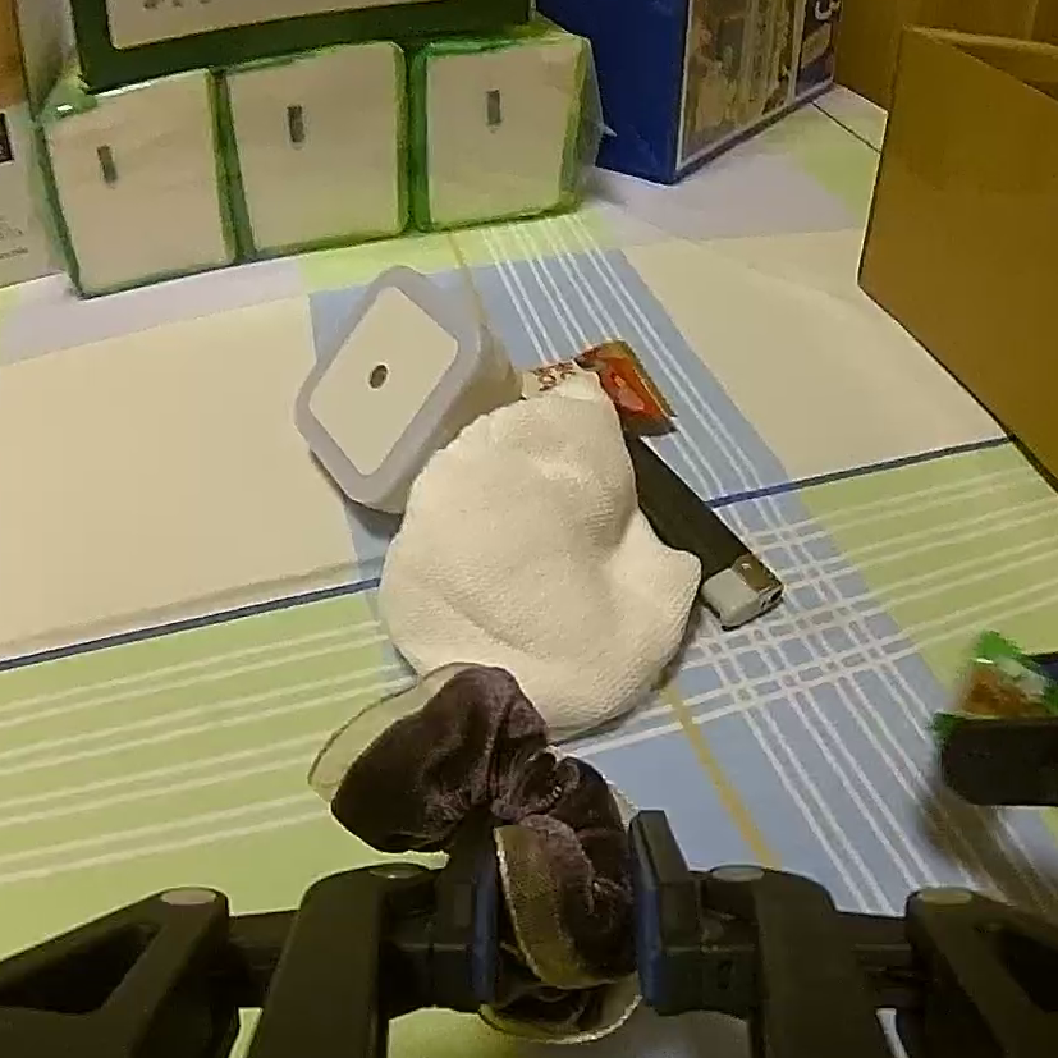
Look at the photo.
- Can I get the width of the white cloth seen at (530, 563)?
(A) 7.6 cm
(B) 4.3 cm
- (A) 7.6 cm
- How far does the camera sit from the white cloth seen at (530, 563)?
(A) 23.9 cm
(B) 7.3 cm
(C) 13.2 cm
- (A) 23.9 cm
